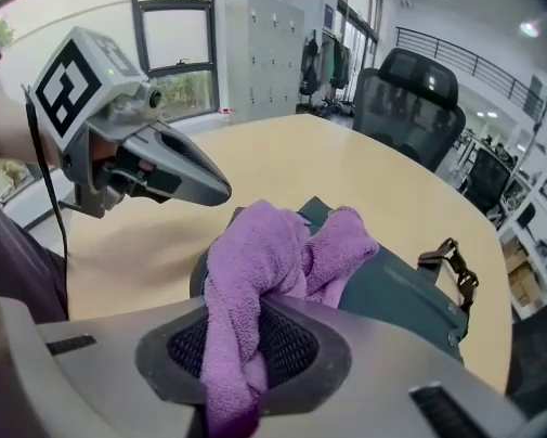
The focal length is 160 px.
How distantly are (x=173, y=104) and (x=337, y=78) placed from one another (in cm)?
269.6

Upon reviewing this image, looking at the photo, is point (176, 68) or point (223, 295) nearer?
point (223, 295)

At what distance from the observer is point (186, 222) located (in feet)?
0.794

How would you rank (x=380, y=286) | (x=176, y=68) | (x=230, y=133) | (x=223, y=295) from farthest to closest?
(x=176, y=68) → (x=230, y=133) → (x=380, y=286) → (x=223, y=295)

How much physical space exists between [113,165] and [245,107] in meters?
2.099

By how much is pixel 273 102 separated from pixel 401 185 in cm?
214.4

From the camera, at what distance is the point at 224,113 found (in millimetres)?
1946

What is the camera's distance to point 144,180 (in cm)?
10.9

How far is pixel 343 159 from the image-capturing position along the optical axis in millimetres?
444

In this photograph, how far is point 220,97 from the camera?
76.62 inches

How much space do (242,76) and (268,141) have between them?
1755mm

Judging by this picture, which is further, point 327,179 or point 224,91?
point 224,91

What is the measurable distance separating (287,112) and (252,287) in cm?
268.6

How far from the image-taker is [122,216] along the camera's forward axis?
234mm

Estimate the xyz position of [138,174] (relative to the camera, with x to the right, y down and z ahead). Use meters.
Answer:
(-0.111, -0.038, 0.105)

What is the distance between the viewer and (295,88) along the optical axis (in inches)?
79.21

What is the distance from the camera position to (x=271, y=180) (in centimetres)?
33.4

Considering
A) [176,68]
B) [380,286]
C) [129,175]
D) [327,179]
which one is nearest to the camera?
[129,175]

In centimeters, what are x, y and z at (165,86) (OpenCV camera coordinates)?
(-133.1, -172.7, 146.0)

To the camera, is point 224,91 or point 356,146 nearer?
point 356,146

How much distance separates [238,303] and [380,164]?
57.3 cm

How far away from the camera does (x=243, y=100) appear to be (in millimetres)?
1691

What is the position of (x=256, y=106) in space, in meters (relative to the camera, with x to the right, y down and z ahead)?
(-0.182, -1.405, 1.804)
